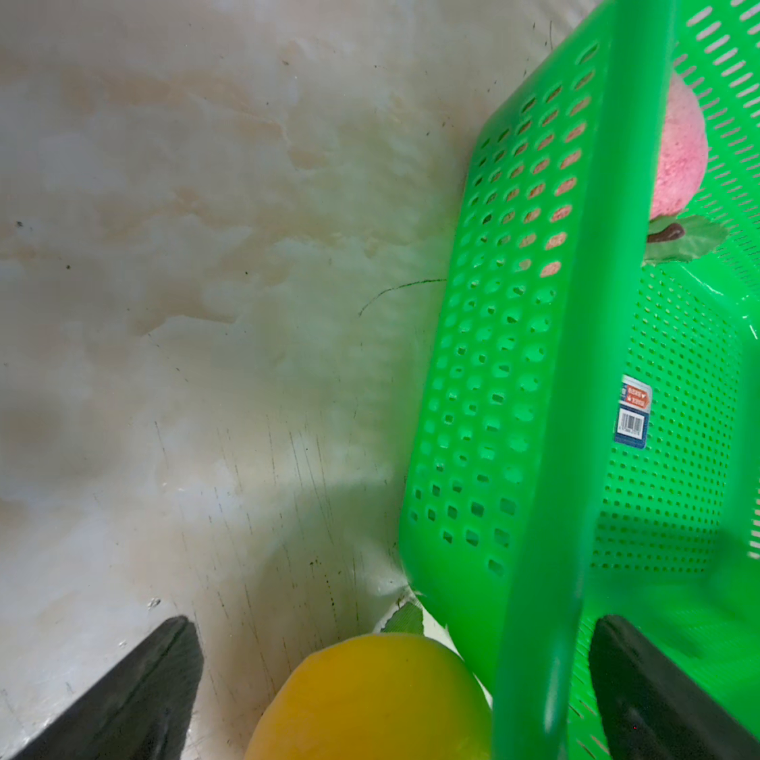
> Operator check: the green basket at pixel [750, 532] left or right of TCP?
In this image, the green basket sits on the gripper's right.
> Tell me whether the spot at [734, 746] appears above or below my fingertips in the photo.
In the photo, the spot at [734, 746] is below the fingertips.
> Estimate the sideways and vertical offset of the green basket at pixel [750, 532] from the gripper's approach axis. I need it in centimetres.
To line the gripper up with the green basket at pixel [750, 532] in its own frame, it should move 26.7 cm right and 14.9 cm down.
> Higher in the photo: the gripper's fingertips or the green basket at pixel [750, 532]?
In the photo, the green basket at pixel [750, 532] appears higher than the gripper's fingertips.
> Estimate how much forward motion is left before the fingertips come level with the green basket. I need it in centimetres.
Along the gripper's pointing direction, the green basket lies ahead of the fingertips by 18.9 cm.
